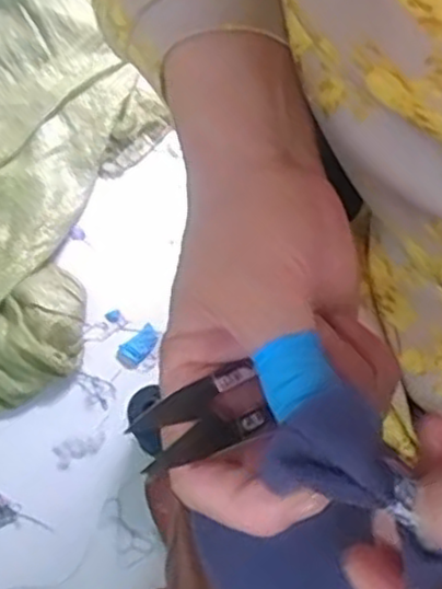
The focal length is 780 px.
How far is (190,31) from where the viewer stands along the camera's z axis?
296 millimetres

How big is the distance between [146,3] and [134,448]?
602 millimetres

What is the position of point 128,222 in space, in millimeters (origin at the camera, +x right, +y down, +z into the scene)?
(-110, -85, 944)

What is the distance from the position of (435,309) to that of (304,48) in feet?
0.376

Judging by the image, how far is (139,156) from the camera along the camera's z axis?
37.90 inches

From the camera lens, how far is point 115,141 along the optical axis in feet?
3.111

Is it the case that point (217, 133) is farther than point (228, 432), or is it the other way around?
point (217, 133)

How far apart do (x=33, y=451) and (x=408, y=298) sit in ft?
2.061

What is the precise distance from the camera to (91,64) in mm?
974

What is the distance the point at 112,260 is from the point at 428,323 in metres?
0.641

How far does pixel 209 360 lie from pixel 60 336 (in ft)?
2.072

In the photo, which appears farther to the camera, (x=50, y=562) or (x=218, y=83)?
(x=50, y=562)

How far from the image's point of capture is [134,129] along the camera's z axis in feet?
3.132

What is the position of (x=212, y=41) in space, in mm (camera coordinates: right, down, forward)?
(-3, -93, 292)

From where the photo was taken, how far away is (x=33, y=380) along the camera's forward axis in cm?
86.5

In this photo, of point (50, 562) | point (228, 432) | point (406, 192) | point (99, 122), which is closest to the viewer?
point (228, 432)

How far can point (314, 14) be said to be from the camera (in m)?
0.251

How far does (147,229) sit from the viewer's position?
944 mm

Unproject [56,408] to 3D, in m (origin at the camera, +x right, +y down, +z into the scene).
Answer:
(-0.180, 0.126, 0.863)

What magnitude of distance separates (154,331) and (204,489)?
66.7 cm

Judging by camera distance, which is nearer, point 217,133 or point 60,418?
point 217,133

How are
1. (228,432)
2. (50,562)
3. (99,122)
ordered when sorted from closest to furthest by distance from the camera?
(228,432), (50,562), (99,122)

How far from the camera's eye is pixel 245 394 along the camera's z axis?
9.84 inches
